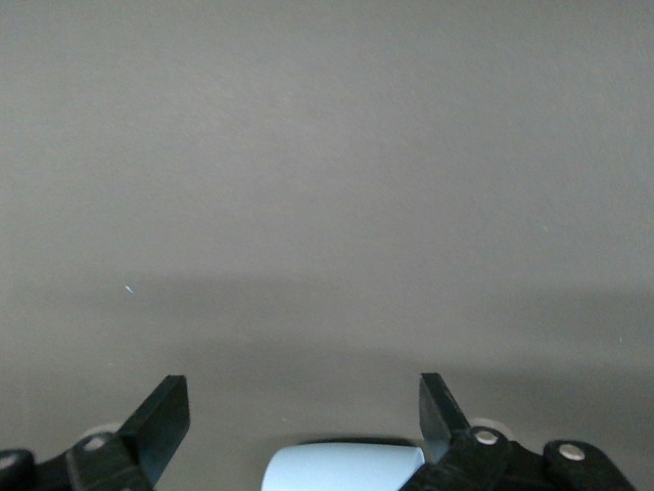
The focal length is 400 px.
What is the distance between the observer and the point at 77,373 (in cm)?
37.7

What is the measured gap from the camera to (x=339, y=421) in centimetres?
30.9

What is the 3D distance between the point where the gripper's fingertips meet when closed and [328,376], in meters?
0.147

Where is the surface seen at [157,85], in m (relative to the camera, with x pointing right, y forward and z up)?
(-0.140, 0.318, 0.133)

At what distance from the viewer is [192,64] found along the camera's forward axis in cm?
30.8

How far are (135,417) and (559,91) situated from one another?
0.280m

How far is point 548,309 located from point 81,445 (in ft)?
0.856

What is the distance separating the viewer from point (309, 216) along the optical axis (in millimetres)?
296

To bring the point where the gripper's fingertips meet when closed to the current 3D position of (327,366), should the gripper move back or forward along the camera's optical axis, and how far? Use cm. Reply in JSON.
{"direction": "forward", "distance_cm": 14.2}

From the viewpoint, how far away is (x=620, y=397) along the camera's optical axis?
25.3 centimetres

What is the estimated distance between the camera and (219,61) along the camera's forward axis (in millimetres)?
302

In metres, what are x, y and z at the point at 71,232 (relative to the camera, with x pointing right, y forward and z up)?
(-0.237, 0.359, 0.016)

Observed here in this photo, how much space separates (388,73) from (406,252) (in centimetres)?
12.4

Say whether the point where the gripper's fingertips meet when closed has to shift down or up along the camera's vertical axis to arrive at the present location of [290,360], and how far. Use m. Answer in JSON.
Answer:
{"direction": "down", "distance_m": 0.025}

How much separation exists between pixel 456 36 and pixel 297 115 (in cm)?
11.8

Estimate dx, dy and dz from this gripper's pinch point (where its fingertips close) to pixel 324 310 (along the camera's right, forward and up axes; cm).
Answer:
(0.6, 13.7, 1.6)

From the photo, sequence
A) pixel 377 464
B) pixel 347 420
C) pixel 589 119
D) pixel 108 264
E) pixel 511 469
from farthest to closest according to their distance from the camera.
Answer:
1. pixel 108 264
2. pixel 347 420
3. pixel 377 464
4. pixel 589 119
5. pixel 511 469

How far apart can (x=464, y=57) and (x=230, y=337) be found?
26.9cm

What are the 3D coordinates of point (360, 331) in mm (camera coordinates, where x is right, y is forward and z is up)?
(22, 296, -61)

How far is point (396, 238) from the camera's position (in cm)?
28.1

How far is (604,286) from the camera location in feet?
0.816

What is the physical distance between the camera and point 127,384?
0.361 m

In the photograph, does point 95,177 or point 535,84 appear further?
point 95,177

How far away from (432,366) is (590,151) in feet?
0.570

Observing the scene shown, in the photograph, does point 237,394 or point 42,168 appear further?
point 42,168

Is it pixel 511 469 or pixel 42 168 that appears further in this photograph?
pixel 42 168

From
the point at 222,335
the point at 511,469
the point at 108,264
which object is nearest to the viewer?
the point at 511,469
